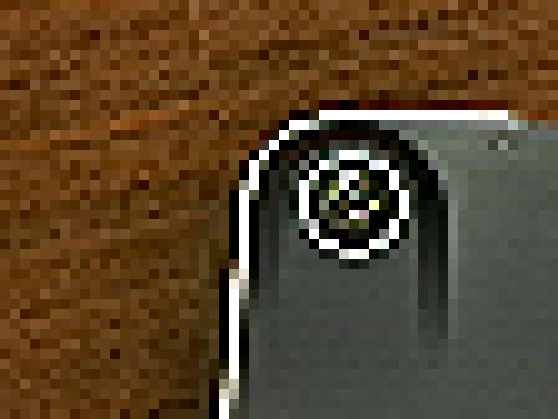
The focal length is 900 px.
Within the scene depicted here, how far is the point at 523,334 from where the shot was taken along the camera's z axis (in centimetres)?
43.8

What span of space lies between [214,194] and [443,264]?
0.32 meters

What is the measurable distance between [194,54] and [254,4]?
0.07 m

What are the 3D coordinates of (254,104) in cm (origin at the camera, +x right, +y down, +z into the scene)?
(-1.8, -8.5, 75.4)

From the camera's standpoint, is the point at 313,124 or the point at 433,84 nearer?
the point at 313,124

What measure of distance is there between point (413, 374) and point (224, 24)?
0.42 m

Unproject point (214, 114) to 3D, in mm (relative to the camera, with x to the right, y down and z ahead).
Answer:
(-49, -77, 753)

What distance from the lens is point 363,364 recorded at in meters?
0.44

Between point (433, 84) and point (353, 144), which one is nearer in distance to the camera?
point (353, 144)

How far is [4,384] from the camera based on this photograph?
720 mm

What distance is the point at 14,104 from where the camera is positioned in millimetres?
759

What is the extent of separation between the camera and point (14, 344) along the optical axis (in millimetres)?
724

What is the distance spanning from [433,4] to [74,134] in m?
0.31

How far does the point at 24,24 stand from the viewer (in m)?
0.77

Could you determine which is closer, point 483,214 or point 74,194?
point 483,214

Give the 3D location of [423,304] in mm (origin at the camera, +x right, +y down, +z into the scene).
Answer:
(71, 47, 443)

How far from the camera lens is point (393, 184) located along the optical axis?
0.45 meters

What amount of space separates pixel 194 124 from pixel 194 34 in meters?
0.08

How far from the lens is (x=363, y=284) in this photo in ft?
1.46

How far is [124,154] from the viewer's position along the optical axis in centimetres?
74.8

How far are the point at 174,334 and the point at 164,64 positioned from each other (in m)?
0.21
